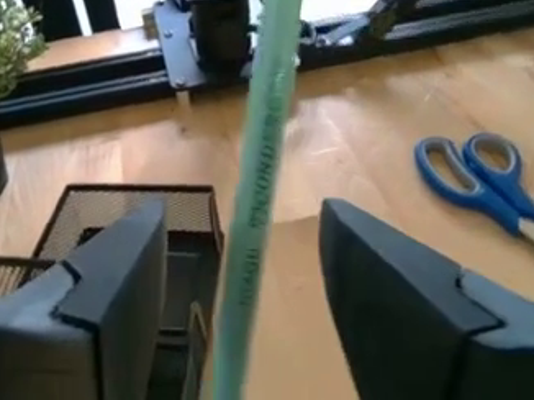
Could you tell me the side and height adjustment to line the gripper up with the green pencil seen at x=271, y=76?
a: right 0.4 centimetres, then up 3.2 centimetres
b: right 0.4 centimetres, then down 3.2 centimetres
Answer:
a
